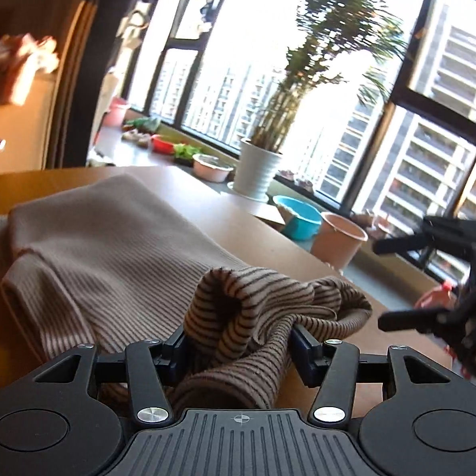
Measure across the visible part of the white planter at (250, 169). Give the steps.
Actual size ≈ 26.1 cm
Edge pixels: (238, 165), (273, 177)
Size in the image = √((273 − 238)² + (177 − 165)²) = 37 px
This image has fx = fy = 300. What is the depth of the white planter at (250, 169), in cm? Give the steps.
Distance = focal length × actual size ÷ size in the image = 300 × 26.1 ÷ 37 = 211.6 cm
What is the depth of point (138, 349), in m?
0.10
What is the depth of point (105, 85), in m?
1.45
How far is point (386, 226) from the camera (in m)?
1.99
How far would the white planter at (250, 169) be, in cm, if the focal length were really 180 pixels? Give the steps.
Distance = focal length × actual size ÷ size in the image = 180 × 26.1 ÷ 37 = 127.0 cm
